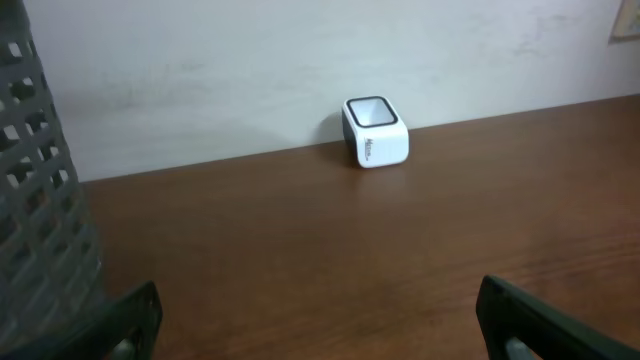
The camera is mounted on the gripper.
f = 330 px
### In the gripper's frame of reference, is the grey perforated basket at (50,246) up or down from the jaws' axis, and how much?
Down by 76 millimeters.

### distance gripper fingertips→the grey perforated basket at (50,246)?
246 millimeters.

